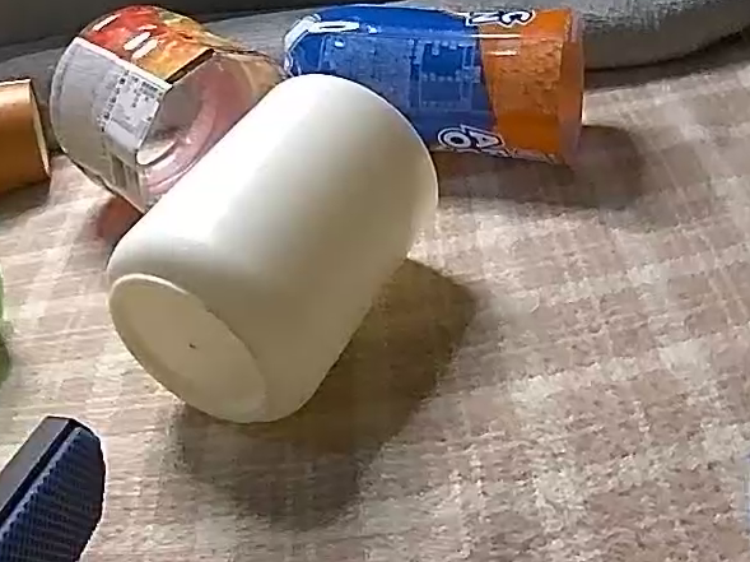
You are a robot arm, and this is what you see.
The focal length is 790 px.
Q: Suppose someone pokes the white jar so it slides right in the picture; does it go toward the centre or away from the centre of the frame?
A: toward the centre
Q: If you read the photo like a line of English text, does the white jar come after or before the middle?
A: before
